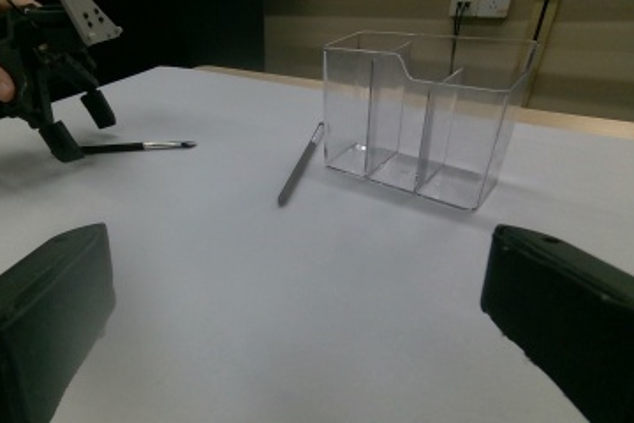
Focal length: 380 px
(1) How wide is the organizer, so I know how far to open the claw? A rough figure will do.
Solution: Around 13 centimeters across.
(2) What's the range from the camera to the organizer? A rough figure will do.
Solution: About 25 centimeters.
